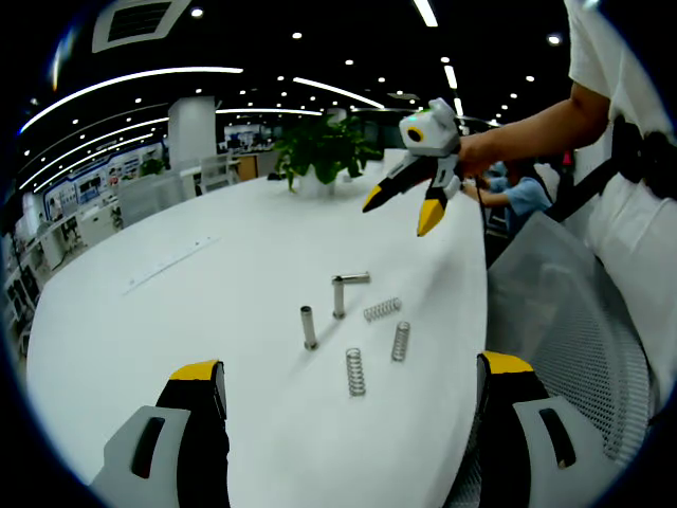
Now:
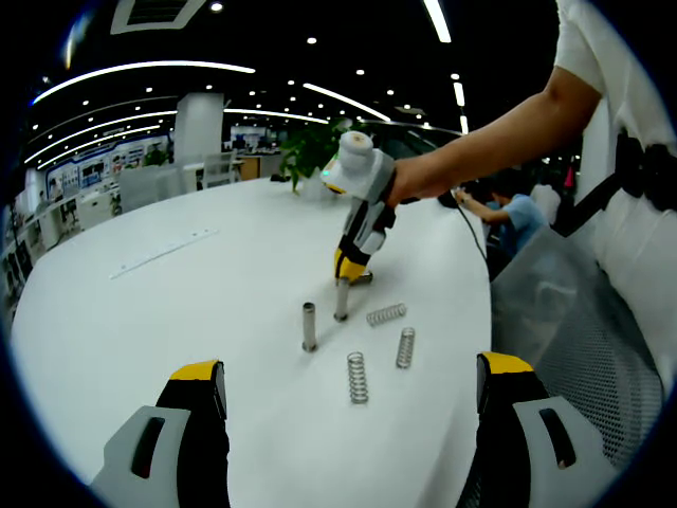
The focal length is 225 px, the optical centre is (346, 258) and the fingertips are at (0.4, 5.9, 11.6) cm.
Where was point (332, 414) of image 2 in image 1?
[332, 408]
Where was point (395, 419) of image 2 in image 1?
[391, 410]
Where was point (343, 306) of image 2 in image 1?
[340, 304]
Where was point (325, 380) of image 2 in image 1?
[325, 376]
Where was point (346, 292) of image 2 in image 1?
[342, 290]
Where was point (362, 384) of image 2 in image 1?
[359, 378]
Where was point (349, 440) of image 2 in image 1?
[349, 431]
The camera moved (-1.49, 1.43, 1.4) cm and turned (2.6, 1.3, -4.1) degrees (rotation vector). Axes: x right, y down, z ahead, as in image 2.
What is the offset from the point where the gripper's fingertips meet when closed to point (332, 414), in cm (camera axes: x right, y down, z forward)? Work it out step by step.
Match in image 1: (332, 408)
Lens distortion: too large to triangulate
Depth: about 15.9 cm
Right of the camera: about -1.2 cm
Down from the camera: about 13.3 cm
Offset = (right, down, depth) - fingertips = (-1.2, 13.3, 15.9) - (0.4, 5.9, 11.6) = (-1.6, 7.4, 4.3) cm
Between the fingers? no
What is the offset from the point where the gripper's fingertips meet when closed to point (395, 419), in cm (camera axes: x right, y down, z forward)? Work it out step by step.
Match in image 1: (391, 410)
Lens distortion: too large to triangulate
Depth: about 15.7 cm
Right of the camera: about 4.3 cm
Down from the camera: about 14.1 cm
Offset = (right, down, depth) - fingertips = (4.3, 14.1, 15.7) - (0.4, 5.9, 11.6) = (3.9, 8.2, 4.1) cm
Between the fingers? no
